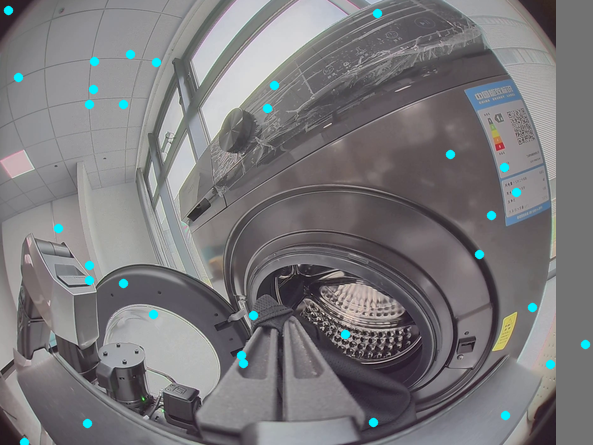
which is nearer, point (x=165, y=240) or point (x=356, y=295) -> point (x=356, y=295)
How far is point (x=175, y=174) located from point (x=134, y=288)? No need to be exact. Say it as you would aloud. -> two hundred twenty-five centimetres
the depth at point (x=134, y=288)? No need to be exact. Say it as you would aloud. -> twenty-six centimetres
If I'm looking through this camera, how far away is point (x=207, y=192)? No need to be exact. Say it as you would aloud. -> twenty-seven centimetres
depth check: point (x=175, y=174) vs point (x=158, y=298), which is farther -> point (x=175, y=174)
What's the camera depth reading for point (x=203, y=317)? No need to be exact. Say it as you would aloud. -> twenty-nine centimetres
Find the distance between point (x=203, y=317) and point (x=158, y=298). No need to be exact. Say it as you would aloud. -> ten centimetres
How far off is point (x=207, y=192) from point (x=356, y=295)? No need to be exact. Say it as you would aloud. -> fifty-one centimetres
